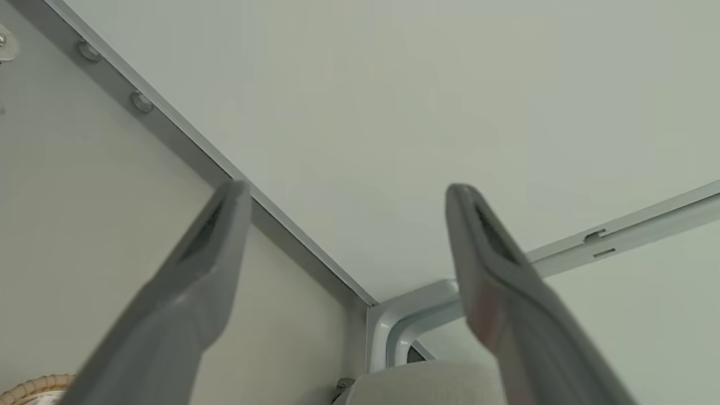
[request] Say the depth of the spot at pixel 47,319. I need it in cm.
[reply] 50.5 cm
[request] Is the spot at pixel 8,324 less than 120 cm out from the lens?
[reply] yes
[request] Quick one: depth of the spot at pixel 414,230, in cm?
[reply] 82.3 cm
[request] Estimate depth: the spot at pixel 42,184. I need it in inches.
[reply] 21.9 in
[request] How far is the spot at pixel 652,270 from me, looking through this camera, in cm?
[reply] 86.1 cm
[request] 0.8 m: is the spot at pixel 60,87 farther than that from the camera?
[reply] no
